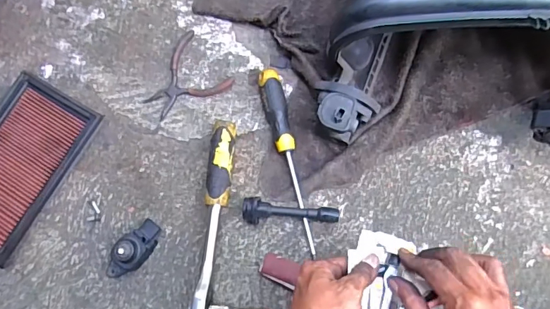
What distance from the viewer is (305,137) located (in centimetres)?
60.0

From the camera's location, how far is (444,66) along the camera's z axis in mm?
601

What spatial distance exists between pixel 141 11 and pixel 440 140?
460mm

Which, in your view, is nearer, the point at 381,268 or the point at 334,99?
the point at 381,268

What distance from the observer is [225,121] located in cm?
58.4

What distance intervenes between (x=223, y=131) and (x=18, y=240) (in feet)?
0.999

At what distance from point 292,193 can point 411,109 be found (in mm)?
196

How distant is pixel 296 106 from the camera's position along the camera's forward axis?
610 mm

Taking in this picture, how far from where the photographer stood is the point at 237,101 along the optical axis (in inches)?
24.28

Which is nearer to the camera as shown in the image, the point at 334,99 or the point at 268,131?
the point at 334,99

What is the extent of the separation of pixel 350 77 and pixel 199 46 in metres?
0.221

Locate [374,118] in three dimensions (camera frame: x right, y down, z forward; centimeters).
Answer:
(13.2, -4.8, 58.7)

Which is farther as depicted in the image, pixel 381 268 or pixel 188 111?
pixel 188 111

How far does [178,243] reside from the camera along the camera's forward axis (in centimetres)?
58.1

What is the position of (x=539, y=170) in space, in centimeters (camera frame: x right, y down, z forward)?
(34.7, 2.1, 58.4)

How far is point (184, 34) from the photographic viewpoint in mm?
636

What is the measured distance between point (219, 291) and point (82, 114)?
299 millimetres

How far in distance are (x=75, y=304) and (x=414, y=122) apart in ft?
1.665

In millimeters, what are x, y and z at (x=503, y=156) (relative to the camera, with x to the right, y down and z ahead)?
(303, 3, 592)

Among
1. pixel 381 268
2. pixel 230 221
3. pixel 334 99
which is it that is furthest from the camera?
pixel 230 221

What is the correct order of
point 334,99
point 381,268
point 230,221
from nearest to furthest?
point 381,268 → point 334,99 → point 230,221

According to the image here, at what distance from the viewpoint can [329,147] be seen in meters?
0.590

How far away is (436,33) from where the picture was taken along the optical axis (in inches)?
23.49
